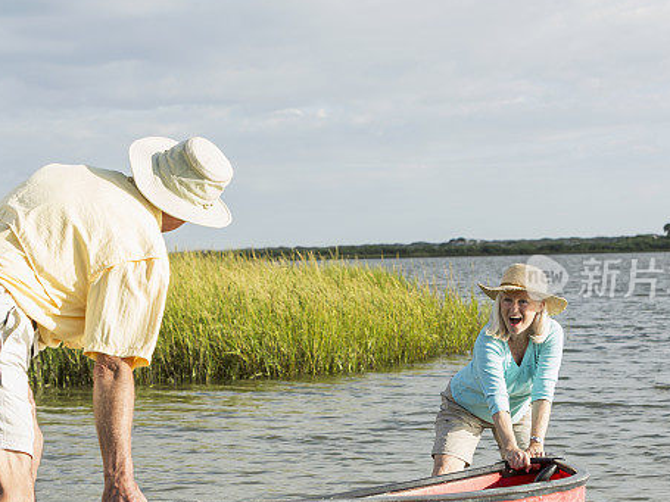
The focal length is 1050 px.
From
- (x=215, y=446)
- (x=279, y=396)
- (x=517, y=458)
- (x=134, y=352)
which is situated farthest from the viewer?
(x=279, y=396)

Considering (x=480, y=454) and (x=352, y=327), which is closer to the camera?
(x=480, y=454)

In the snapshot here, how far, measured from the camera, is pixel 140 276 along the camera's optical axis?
12.1 feet

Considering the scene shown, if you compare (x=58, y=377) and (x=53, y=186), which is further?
(x=58, y=377)

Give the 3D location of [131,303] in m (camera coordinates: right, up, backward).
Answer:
(-0.71, -0.19, -3.66)

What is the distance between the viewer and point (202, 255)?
1955 cm

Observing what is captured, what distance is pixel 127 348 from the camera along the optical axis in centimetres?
361

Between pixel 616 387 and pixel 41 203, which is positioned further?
pixel 616 387

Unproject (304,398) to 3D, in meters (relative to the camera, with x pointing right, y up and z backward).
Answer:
(-0.44, -2.11, -15.04)

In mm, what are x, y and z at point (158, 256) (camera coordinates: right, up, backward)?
(-636, -21, -3761)

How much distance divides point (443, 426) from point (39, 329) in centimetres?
339

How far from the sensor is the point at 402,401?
1468cm

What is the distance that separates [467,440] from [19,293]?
12.2ft

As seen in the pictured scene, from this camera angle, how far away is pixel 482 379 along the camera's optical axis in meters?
6.27

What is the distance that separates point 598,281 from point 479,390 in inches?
2771

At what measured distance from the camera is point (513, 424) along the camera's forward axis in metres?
6.83

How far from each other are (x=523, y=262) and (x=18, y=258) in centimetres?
350

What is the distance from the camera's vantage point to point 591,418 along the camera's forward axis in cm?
1376

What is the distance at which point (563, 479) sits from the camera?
597cm

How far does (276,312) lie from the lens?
57.0 feet

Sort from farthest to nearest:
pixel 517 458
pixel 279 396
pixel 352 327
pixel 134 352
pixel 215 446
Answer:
pixel 352 327
pixel 279 396
pixel 215 446
pixel 517 458
pixel 134 352

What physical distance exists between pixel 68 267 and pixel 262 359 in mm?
13509

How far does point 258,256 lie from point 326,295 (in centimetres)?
264
